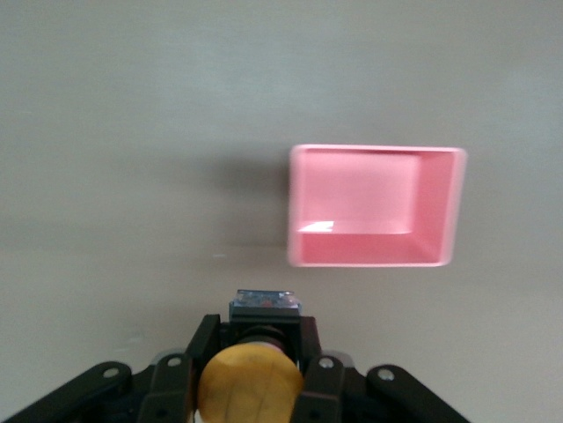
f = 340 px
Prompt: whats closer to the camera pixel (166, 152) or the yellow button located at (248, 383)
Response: The yellow button located at (248, 383) sits closer.

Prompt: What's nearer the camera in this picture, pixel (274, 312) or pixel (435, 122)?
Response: Should be pixel (274, 312).

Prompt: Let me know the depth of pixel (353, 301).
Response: It's 16 inches away.

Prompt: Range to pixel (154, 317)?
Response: 15 inches, roughly.

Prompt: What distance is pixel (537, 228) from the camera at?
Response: 15 inches.

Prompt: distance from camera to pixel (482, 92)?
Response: I'd estimate 14 inches.

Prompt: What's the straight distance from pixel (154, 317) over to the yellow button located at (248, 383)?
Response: I get 12 inches.

